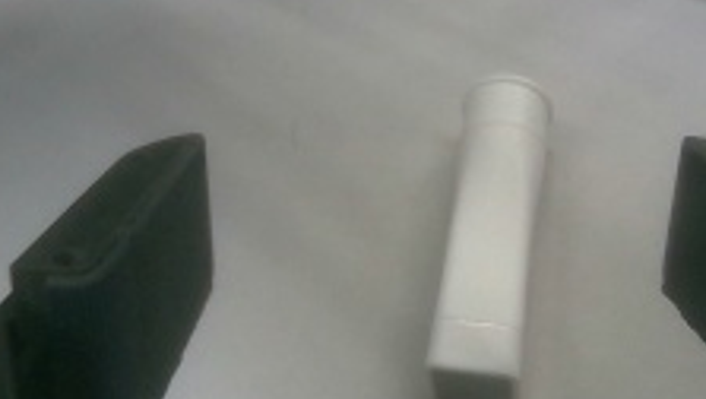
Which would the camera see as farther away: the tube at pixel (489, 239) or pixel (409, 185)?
pixel (409, 185)
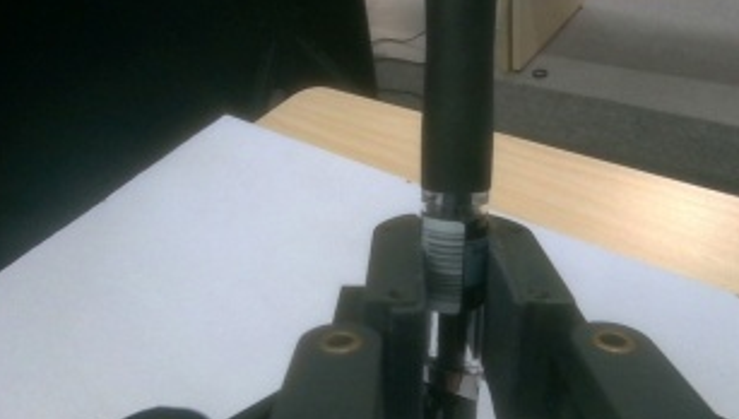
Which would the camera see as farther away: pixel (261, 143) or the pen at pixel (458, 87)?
pixel (261, 143)
